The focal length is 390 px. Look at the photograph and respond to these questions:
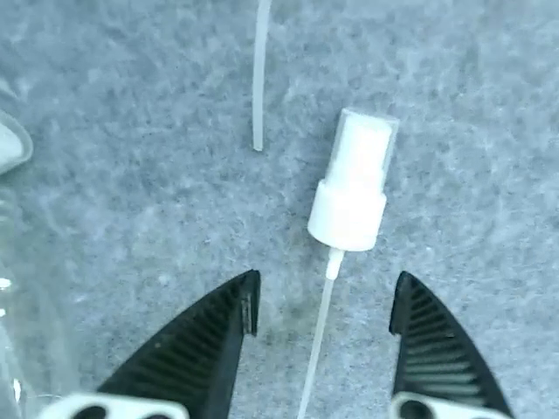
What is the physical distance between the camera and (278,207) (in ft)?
0.463

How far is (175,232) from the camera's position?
0.481 feet

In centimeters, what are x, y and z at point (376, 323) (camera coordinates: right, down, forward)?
(3.5, 4.6, 16.1)

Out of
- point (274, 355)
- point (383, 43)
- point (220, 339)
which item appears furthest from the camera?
point (274, 355)

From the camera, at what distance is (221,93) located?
12.7 centimetres

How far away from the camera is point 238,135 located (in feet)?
0.432

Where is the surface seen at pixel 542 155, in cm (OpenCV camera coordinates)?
(8.4, -1.8, 13.1)

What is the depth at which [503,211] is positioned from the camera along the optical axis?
13.9 centimetres

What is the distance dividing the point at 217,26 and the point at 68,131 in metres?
0.061

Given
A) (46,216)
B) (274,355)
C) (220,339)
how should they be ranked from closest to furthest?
1. (220,339)
2. (46,216)
3. (274,355)

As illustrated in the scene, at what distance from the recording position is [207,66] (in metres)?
0.124

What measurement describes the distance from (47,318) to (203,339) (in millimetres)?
107

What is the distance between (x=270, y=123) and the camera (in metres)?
0.130

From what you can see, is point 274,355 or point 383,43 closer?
point 383,43

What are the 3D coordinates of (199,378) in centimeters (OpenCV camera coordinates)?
(-1.9, 3.6, 8.4)

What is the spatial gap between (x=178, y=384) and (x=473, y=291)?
11.8cm

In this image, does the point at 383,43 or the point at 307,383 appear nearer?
the point at 383,43

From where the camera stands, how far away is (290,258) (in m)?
0.150

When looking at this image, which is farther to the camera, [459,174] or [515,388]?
[515,388]

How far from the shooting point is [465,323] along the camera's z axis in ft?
0.521

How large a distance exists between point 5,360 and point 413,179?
0.614 ft

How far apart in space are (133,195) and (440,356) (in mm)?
111

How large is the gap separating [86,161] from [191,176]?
0.036 metres
